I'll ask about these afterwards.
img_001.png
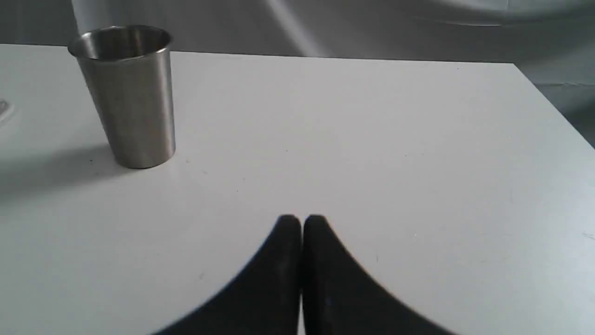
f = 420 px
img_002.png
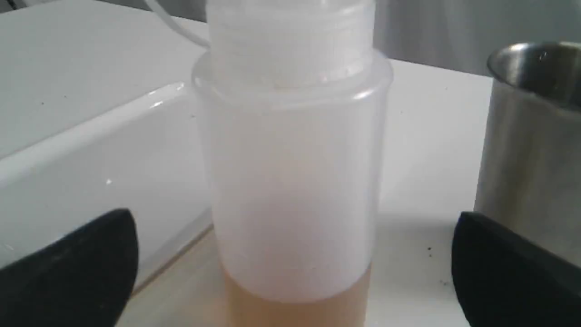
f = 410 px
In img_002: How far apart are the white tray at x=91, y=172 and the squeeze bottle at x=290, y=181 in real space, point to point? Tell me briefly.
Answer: It's about 26.5cm.
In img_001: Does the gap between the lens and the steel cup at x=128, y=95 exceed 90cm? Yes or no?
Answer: no
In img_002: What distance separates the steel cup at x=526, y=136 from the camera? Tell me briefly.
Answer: 18.2cm from the camera.
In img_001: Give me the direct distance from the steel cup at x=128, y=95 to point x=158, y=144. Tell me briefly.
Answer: 6.8cm or so.
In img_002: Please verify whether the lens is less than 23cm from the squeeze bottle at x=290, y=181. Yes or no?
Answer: yes
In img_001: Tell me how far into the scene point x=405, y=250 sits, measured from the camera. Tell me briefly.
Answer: I'd estimate 35.4cm.
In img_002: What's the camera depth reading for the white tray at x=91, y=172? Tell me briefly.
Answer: It's about 33.7cm away.
